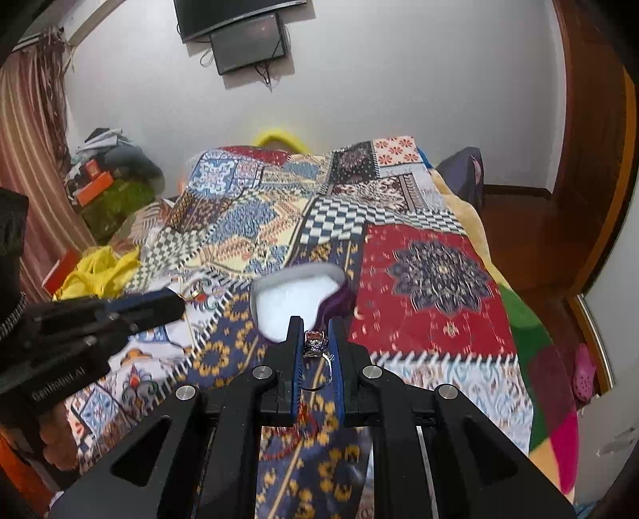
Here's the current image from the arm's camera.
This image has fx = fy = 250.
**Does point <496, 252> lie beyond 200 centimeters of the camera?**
no

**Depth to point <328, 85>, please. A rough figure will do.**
107 centimeters

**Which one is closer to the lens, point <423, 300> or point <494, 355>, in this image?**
point <494, 355>

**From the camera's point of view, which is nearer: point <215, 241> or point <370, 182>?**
point <215, 241>

